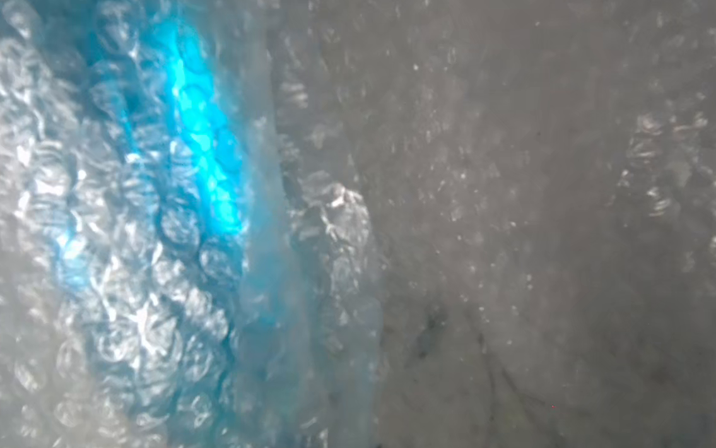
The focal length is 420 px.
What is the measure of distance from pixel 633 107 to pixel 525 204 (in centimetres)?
5.4

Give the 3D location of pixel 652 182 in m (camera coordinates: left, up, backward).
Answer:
(-0.111, 0.015, -0.170)

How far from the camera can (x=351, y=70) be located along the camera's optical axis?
15.4 centimetres

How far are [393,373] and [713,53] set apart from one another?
167mm

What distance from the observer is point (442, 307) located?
0.520 ft

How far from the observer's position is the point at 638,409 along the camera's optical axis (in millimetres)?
169

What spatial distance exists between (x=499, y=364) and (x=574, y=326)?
0.105 ft

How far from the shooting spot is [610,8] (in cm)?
16.9

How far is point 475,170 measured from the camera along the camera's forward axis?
0.161 metres

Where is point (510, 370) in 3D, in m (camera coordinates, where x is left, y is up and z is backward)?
(-0.057, -0.051, -0.162)

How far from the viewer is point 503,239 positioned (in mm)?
162

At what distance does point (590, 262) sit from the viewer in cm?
16.7

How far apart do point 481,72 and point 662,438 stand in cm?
14.8

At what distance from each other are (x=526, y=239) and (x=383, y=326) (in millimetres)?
61

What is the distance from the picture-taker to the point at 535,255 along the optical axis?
0.537 feet

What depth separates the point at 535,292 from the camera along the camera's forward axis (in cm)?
16.4

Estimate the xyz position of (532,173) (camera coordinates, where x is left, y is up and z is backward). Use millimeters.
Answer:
(-64, 17, -164)

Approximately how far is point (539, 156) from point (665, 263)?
0.207 feet
